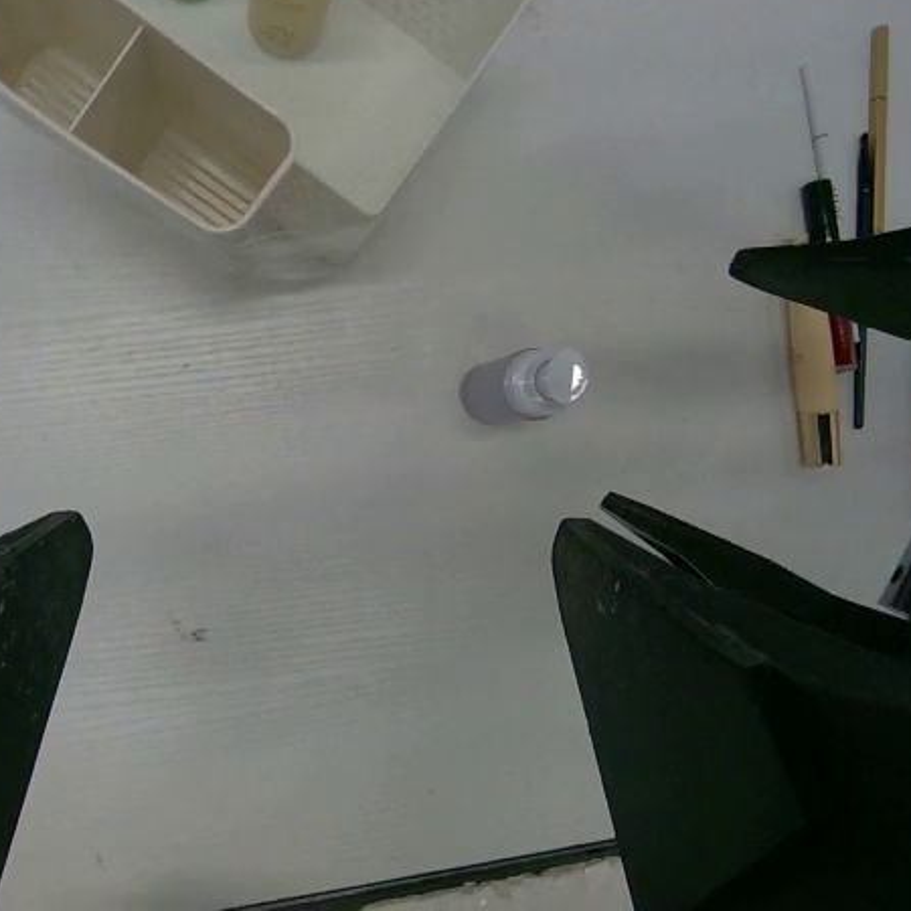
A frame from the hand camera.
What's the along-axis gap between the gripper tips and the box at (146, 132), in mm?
213 mm
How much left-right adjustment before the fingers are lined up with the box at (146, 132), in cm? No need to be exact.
8 cm to the left
